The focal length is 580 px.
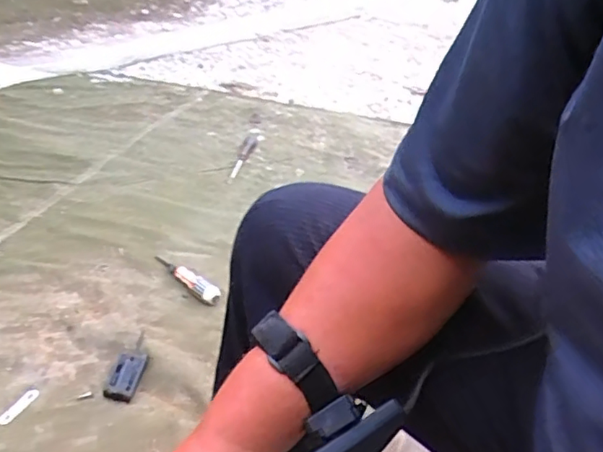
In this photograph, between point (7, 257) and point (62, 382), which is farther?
point (7, 257)

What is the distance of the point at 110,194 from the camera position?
132.7 cm

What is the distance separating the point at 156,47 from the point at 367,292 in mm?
2043

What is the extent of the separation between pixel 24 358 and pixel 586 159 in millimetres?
931

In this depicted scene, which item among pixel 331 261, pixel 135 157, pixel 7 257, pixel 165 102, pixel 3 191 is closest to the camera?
pixel 331 261

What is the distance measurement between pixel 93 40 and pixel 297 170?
1313 mm

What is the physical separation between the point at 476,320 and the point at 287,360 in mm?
142

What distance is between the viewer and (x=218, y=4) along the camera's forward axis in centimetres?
259.2

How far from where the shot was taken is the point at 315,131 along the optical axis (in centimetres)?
164.1

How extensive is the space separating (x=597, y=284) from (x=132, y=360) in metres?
0.794

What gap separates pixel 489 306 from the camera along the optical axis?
0.411 metres

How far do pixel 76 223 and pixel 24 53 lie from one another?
127.9 cm

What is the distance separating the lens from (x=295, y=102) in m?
1.866

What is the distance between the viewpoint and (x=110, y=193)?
1327 mm

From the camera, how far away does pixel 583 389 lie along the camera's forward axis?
0.818 feet

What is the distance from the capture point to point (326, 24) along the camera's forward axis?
2390 millimetres

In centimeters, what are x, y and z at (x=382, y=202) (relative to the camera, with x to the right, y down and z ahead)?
(5.3, -1.6, 38.7)

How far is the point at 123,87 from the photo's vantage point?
1.867 m

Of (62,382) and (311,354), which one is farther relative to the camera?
(62,382)

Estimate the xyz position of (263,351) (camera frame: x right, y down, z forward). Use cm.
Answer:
(-2.4, 8.0, 36.6)

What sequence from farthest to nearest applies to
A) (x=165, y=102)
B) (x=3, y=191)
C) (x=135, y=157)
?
(x=165, y=102)
(x=135, y=157)
(x=3, y=191)

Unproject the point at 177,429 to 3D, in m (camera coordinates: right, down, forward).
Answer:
(-0.181, 0.297, 0.837)

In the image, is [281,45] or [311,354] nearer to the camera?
[311,354]
